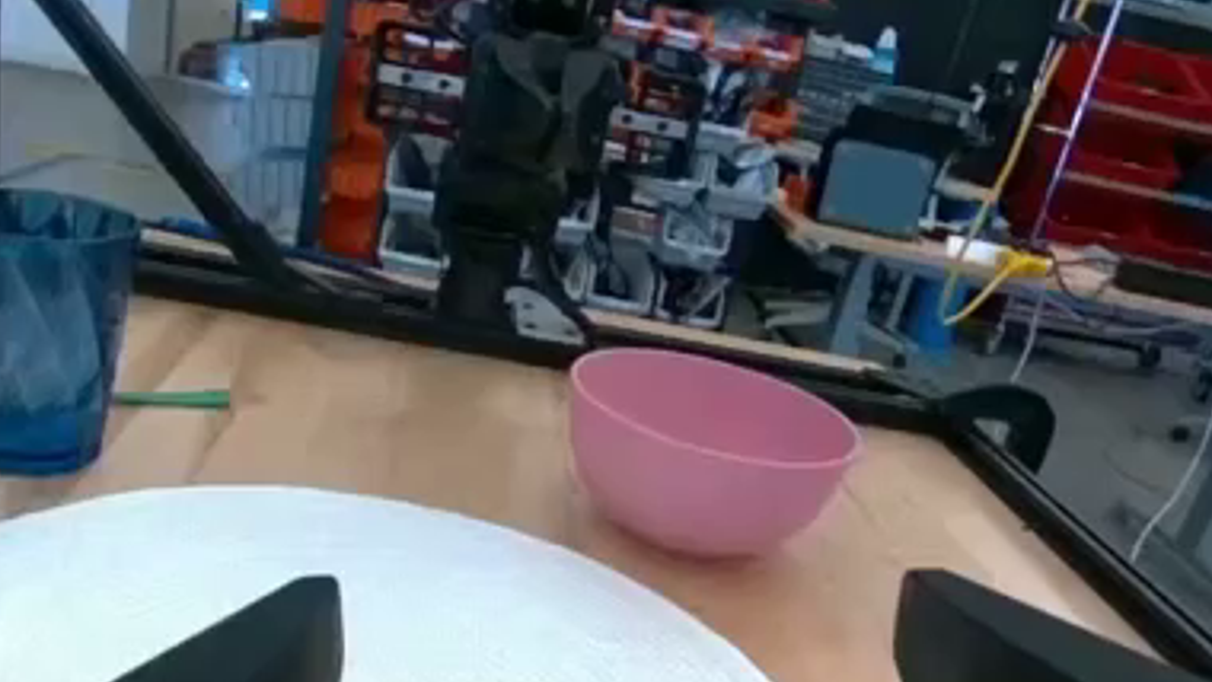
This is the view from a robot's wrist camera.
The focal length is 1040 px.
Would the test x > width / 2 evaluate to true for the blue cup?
No
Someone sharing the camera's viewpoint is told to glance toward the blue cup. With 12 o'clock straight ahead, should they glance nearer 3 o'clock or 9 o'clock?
9 o'clock
